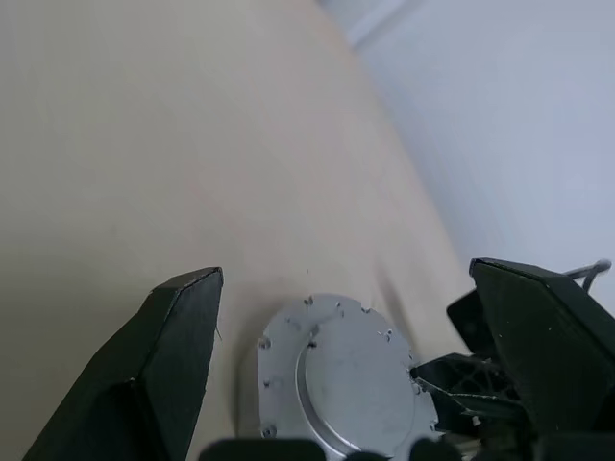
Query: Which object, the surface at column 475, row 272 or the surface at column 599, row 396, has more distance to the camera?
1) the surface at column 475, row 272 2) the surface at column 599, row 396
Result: 1) the surface at column 475, row 272
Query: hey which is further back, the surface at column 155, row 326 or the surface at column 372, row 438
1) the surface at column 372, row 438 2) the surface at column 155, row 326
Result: 1) the surface at column 372, row 438
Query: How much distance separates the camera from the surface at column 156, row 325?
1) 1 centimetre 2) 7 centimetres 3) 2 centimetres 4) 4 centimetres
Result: 2) 7 centimetres
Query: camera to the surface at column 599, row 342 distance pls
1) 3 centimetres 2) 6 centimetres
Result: 2) 6 centimetres
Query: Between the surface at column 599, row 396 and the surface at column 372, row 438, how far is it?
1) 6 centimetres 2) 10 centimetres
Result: 2) 10 centimetres
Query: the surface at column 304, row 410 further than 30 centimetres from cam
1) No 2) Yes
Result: 1) No
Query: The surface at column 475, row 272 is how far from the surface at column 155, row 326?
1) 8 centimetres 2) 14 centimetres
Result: 1) 8 centimetres
